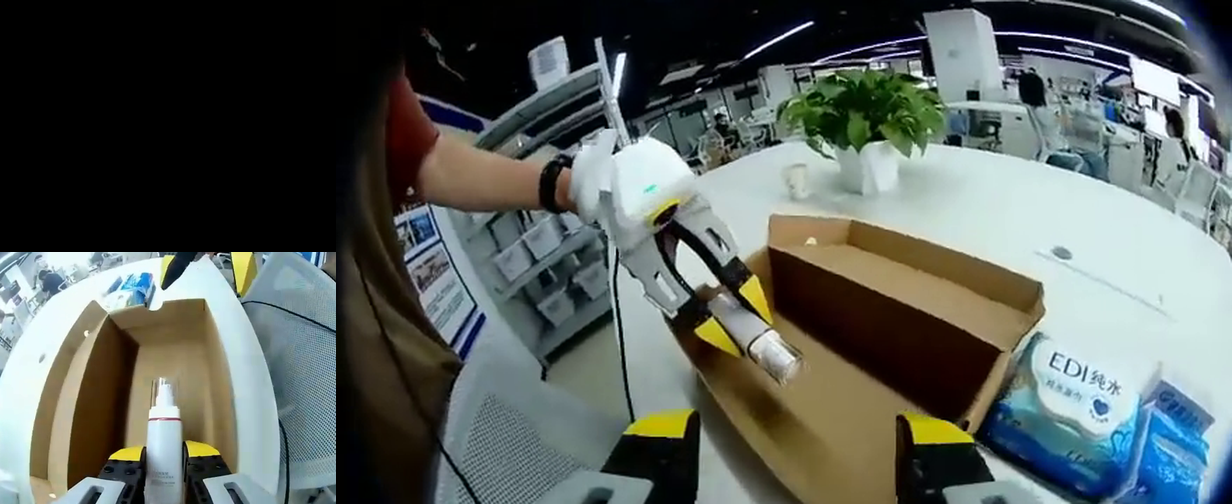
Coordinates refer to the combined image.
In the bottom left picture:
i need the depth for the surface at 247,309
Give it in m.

0.298 m

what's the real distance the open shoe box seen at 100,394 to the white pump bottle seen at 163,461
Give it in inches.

4.9 in

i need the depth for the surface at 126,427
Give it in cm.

19.9 cm

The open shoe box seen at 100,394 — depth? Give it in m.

0.173 m

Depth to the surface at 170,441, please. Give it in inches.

3.9 in

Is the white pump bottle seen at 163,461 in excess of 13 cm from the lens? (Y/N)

N

